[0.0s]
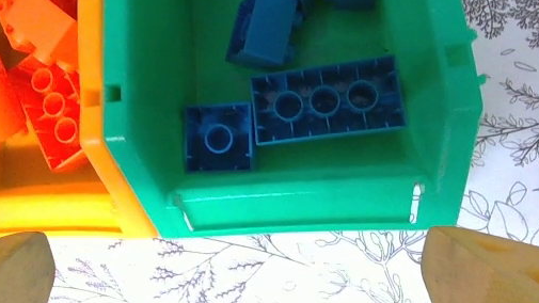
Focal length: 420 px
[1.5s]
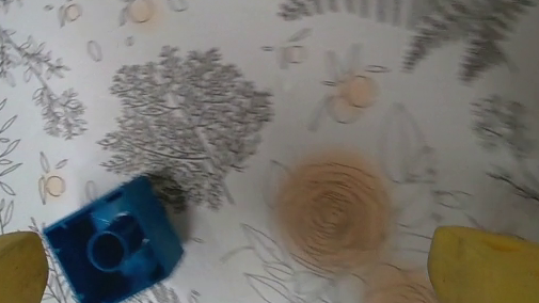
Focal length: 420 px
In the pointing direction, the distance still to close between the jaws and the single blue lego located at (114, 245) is 3.1 centimetres.
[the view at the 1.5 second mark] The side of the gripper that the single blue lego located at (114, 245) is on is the left.
